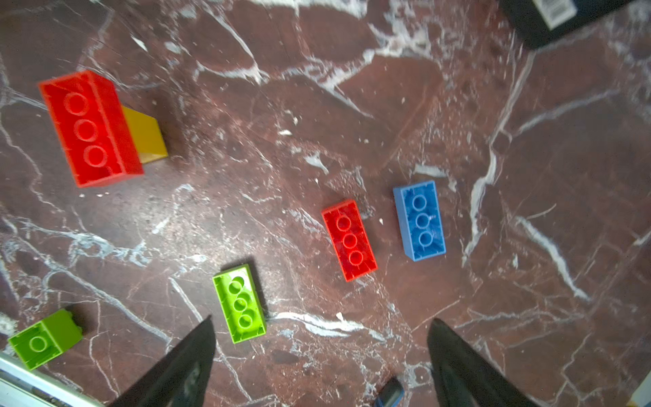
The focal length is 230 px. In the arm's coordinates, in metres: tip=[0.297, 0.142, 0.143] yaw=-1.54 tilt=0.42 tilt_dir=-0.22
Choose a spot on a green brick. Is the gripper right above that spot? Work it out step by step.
Green brick: at (234, 283)
Where the gripper would land: (306, 246)
Error right in the picture: about -0.069 m
Error up in the picture: about -0.031 m
Picture right, in the arm's axes = (cos(yaw), sin(yaw)) = (cos(-1.54), sin(-1.54)) = (0.031, -1.000)
Picture up, in the arm's axes = (-sin(yaw), cos(yaw)) = (1.000, 0.031)
Move = error right * picture right + error up * picture up = -0.069 * (0.031, -1.000) + (-0.031) * (1.000, 0.031) = (-0.033, 0.068) m
Target = tip + move = (0.297, 0.142) + (-0.033, 0.068) = (0.264, 0.210) m
Distance to move = sqrt((-0.033)^2 + 0.068^2) = 0.076 m
Lined up (within 0.02 m)? 0.076 >= 0.02, so no
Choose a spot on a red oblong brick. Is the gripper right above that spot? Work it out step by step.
Red oblong brick: at (342, 218)
Where the gripper would land: (306, 246)
Error right in the picture: about 0.032 m
Error up in the picture: about 0.029 m
Picture right, in the arm's axes = (cos(yaw), sin(yaw)) = (cos(-1.54), sin(-1.54)) = (0.031, -1.000)
Picture up, in the arm's axes = (-sin(yaw), cos(yaw)) = (1.000, 0.031)
Move = error right * picture right + error up * picture up = 0.032 * (0.031, -1.000) + 0.029 * (1.000, 0.031) = (0.030, -0.031) m
Target = tip + move = (0.297, 0.142) + (0.030, -0.031) = (0.327, 0.111) m
Distance to move = sqrt(0.030^2 + (-0.031)^2) = 0.043 m
Lined up (within 0.02 m)? 0.043 >= 0.02, so no
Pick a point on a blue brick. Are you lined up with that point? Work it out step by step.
Blue brick: at (417, 201)
Where the gripper would land: (306, 246)
Error right in the picture: about 0.103 m
Error up in the picture: about 0.044 m
Picture right, in the arm's axes = (cos(yaw), sin(yaw)) = (cos(-1.54), sin(-1.54)) = (0.031, -1.000)
Picture up, in the arm's axes = (-sin(yaw), cos(yaw)) = (1.000, 0.031)
Move = error right * picture right + error up * picture up = 0.103 * (0.031, -1.000) + 0.044 * (1.000, 0.031) = (0.047, -0.102) m
Target = tip + move = (0.297, 0.142) + (0.047, -0.102) = (0.344, 0.040) m
Distance to move = sqrt(0.047^2 + (-0.102)^2) = 0.112 m
Lined up (within 0.02 m)? 0.112 >= 0.02, so no
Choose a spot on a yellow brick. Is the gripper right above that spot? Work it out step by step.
Yellow brick: at (143, 126)
Where the gripper would land: (306, 246)
Error right in the picture: about -0.135 m
Error up in the picture: about 0.100 m
Picture right, in the arm's axes = (cos(yaw), sin(yaw)) = (cos(-1.54), sin(-1.54)) = (0.031, -1.000)
Picture up, in the arm's axes = (-sin(yaw), cos(yaw)) = (1.000, 0.031)
Move = error right * picture right + error up * picture up = -0.135 * (0.031, -1.000) + 0.100 * (1.000, 0.031) = (0.096, 0.138) m
Target = tip + move = (0.297, 0.142) + (0.096, 0.138) = (0.393, 0.280) m
Distance to move = sqrt(0.096^2 + 0.138^2) = 0.168 m
Lined up (within 0.02 m)? 0.168 >= 0.02, so no
